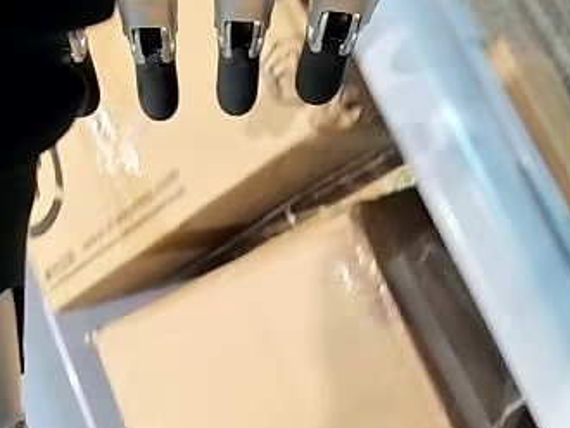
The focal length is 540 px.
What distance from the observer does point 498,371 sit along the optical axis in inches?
10.94

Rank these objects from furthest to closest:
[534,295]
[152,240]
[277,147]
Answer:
[152,240], [277,147], [534,295]

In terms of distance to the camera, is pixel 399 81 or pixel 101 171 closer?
pixel 399 81

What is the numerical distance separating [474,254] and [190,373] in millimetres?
229

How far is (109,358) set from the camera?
0.384 meters

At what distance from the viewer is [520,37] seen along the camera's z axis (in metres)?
0.641

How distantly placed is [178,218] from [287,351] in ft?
0.310

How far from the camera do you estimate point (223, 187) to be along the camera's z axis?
27.7 centimetres

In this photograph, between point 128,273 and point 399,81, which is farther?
point 128,273

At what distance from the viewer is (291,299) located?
30.2 cm

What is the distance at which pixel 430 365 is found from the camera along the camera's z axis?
0.268 meters

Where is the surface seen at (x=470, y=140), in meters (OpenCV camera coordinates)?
(0.053, -0.021, 0.167)

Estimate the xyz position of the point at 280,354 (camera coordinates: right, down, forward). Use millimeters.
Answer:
(-3, 78, 305)

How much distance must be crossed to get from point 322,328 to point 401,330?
1.63 inches

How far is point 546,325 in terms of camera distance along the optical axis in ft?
0.517

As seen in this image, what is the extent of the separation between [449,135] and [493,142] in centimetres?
1.3

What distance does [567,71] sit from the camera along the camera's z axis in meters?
0.618

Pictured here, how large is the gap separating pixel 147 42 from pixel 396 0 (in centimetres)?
8.0

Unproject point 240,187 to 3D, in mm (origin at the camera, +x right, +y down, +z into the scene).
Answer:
(-23, -14, 279)

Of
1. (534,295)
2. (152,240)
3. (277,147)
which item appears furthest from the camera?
(152,240)

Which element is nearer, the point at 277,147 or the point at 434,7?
the point at 434,7

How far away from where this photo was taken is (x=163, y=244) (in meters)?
0.317

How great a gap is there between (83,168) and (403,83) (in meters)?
0.228
